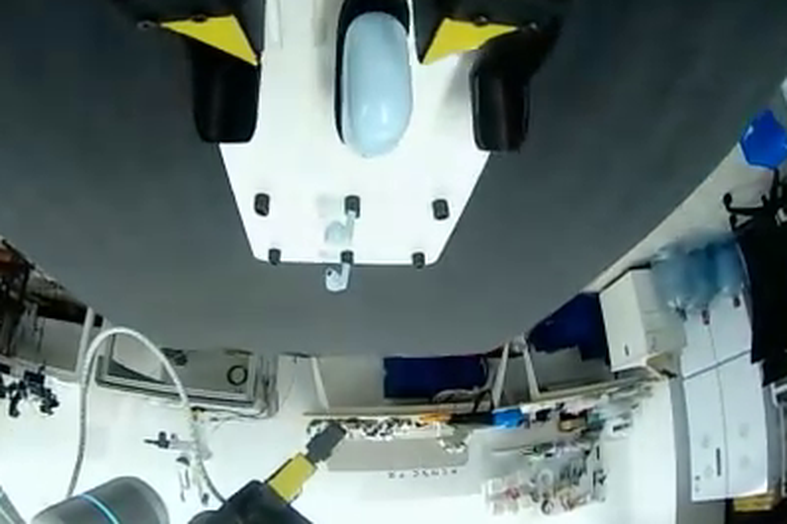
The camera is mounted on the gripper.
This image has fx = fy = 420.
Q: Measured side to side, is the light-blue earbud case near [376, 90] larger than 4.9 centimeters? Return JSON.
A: {"value": false}
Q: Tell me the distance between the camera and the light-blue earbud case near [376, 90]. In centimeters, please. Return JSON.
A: {"value_cm": 13.4}
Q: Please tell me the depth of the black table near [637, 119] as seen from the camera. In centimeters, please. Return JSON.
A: {"value_cm": 20.9}
